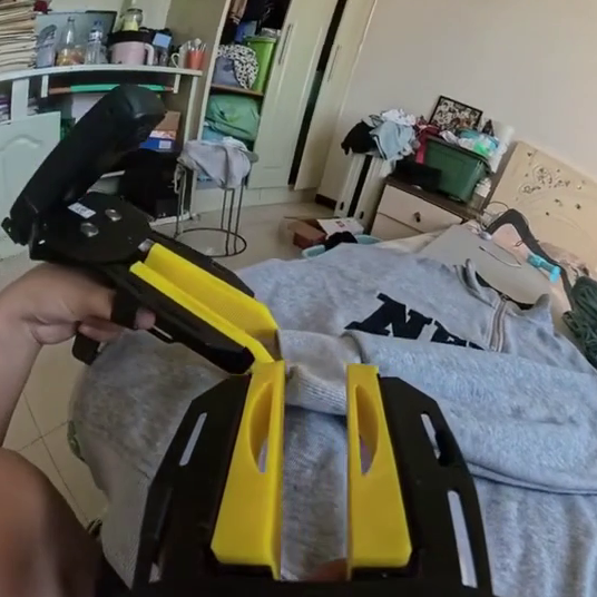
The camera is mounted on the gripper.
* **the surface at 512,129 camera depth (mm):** 1992
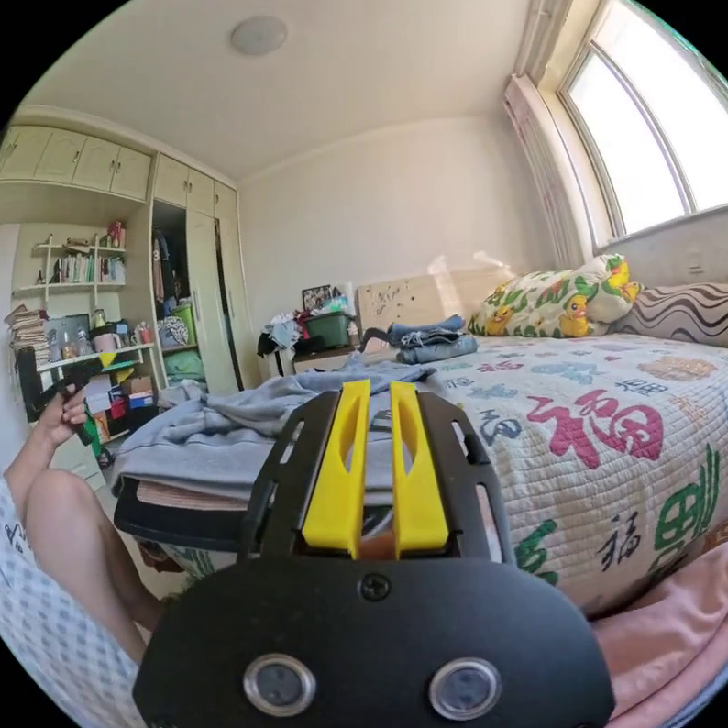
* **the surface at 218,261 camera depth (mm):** 2956
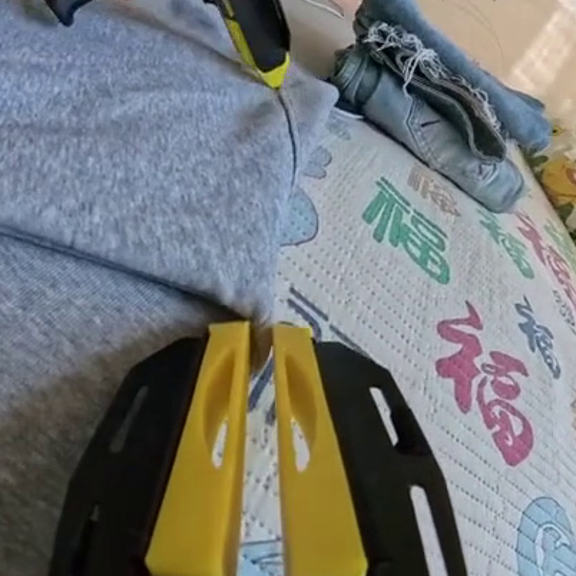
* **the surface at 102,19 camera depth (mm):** 288
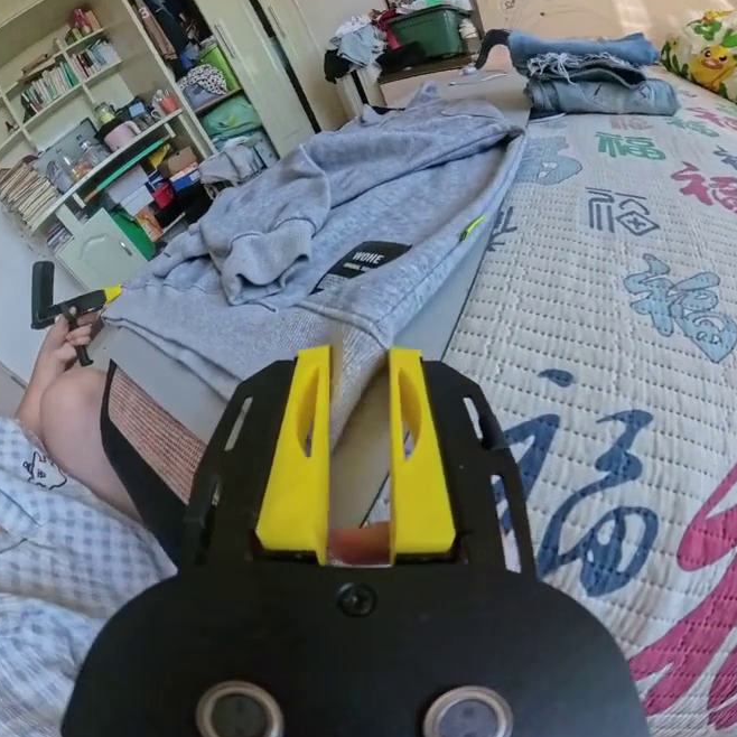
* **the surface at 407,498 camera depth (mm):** 68
